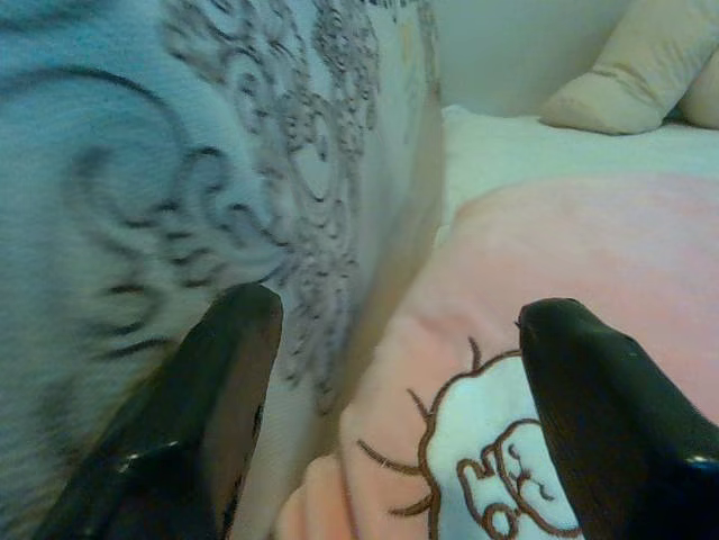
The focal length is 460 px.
Quick one: depth of the spot at <677, 30>, in m? Digits only.
0.894
What's the distance from my viewpoint to the spot at <239, 485>, in m? Digits only.
0.078
Is the spot at <156, 334> less than 0.11 metres from the camera? Answer yes or no.
Yes
is the spot at <375, 434> behind the spot at <196, 350> depth-wise
Answer yes or no.
Yes
As seen in the photo, which lies farther from the camera: the spot at <686, 43> or the spot at <137, 410>?
spot at <686, 43>
